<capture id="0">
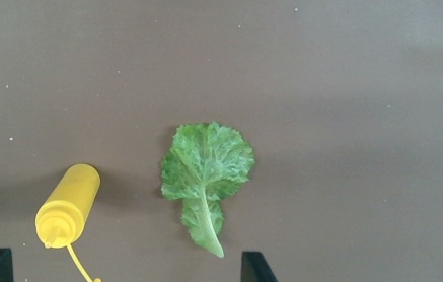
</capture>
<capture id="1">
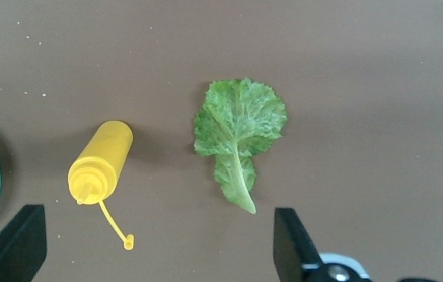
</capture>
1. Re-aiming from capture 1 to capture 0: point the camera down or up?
Up
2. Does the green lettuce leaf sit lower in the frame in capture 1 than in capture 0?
No
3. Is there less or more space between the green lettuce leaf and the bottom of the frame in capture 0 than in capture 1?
Less
